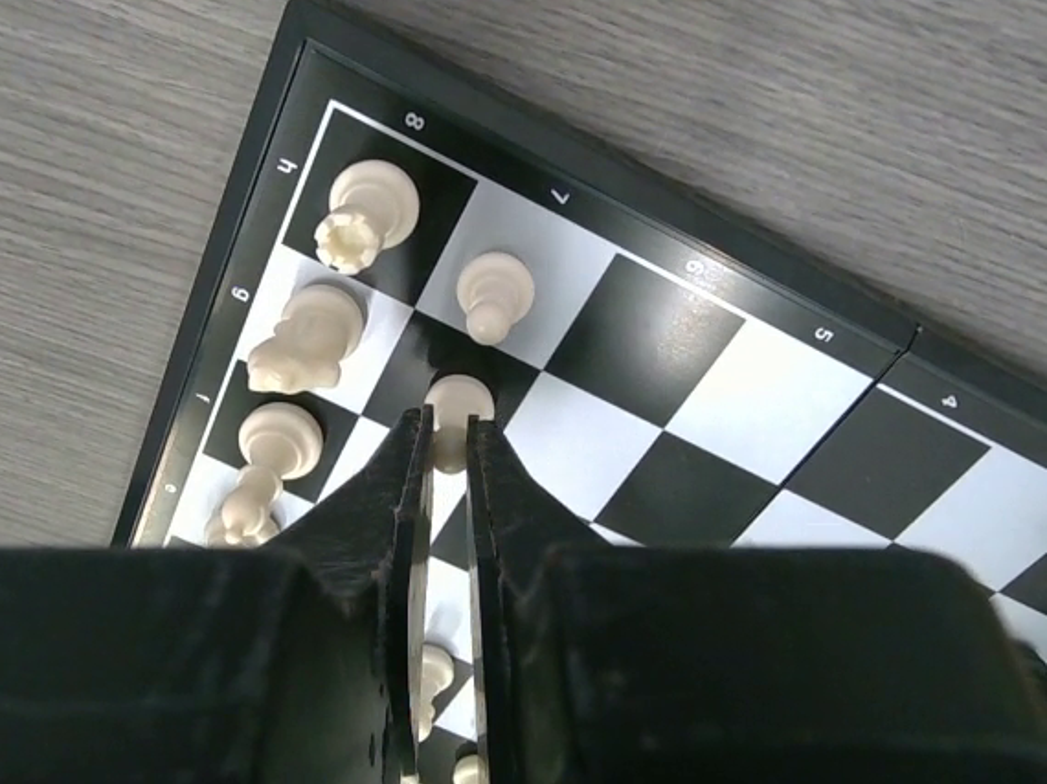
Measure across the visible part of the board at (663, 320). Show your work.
Real size ≈ 16.8 cm
Edges: (202, 268), (979, 357)
Size in the image = √((979 − 202)² + (357 − 268)²) = 782 px
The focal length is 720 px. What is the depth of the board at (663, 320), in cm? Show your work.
Distance = focal length × real size / size in the image = 720 × 16.8 / 782 = 15.5 cm
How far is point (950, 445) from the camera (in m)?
0.16
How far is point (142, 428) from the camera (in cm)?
20.1
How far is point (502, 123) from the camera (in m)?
0.14
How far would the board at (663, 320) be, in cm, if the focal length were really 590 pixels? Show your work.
Distance = focal length × real size / size in the image = 590 × 16.8 / 782 = 12.7 cm
